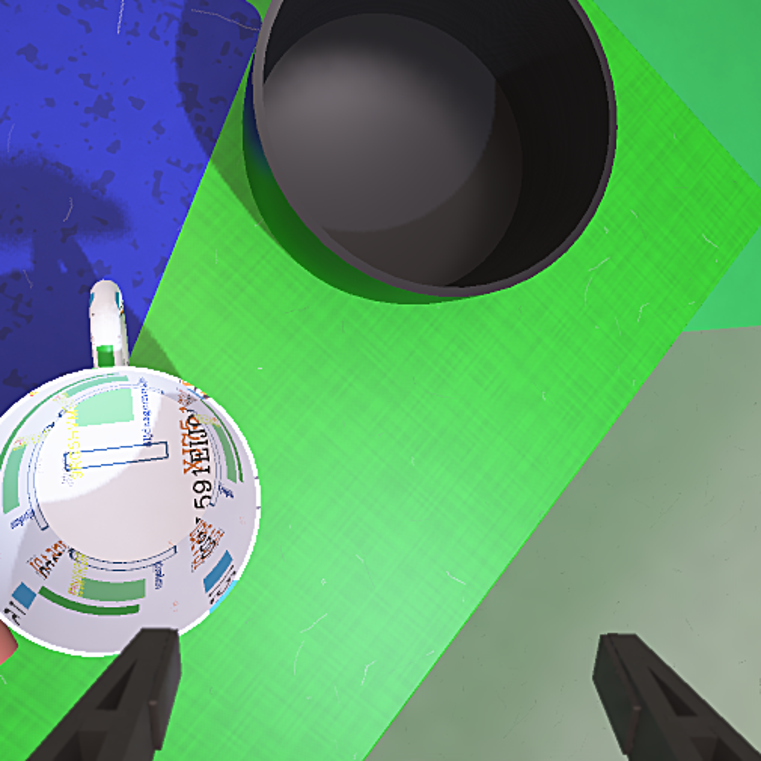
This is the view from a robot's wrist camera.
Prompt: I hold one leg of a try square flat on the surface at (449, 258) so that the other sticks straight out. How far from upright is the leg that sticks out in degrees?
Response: 0

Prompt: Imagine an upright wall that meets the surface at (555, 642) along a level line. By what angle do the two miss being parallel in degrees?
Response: 0

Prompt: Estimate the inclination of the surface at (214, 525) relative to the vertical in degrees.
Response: 9

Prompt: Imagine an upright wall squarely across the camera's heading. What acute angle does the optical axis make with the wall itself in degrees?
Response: 17

